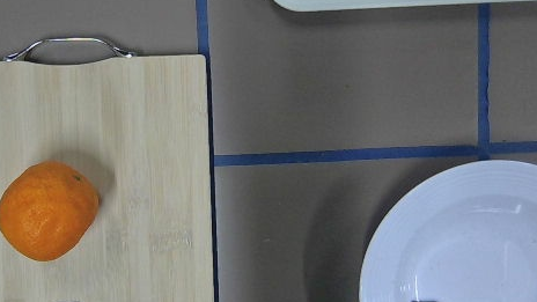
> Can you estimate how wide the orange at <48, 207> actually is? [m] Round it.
0.07 m
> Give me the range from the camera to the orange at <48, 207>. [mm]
422 mm
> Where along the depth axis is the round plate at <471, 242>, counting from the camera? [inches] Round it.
19 in
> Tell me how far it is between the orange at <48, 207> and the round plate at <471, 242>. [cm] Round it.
36 cm
